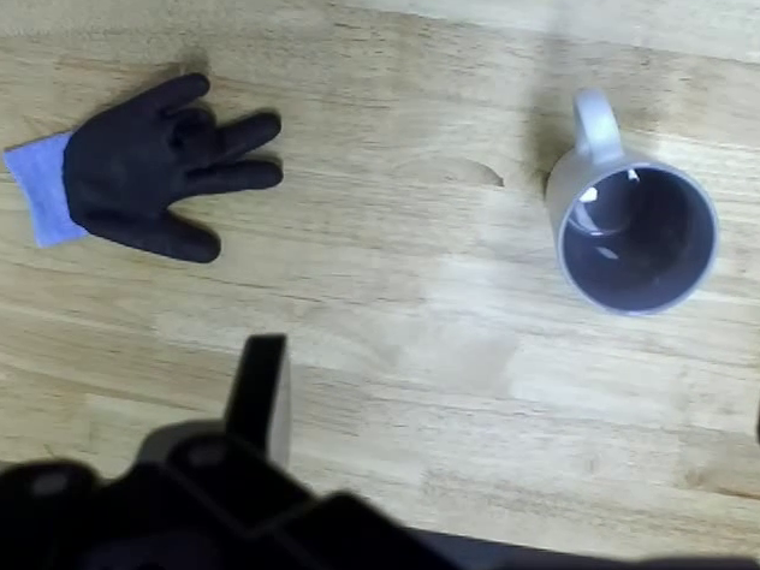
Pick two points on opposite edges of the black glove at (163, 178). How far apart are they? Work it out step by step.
Actual size ≈ 11.3 cm
Edges: (127, 246), (204, 103)
Size in pixels = √((204 - 127)² + (246 - 103)²) = 162 px
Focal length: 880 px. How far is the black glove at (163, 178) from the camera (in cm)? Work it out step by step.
Distance from the camera = focal length × actual size / size in pixels = 880 × 11.3 / 162 = 61.4 cm
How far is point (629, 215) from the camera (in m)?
0.586
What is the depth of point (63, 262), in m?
0.639
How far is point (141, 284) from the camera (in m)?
0.639
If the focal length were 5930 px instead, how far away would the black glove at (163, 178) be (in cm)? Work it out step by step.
Distance from the camera = focal length × actual size / size in pixels = 5930 × 11.3 / 162 = 413.6 cm
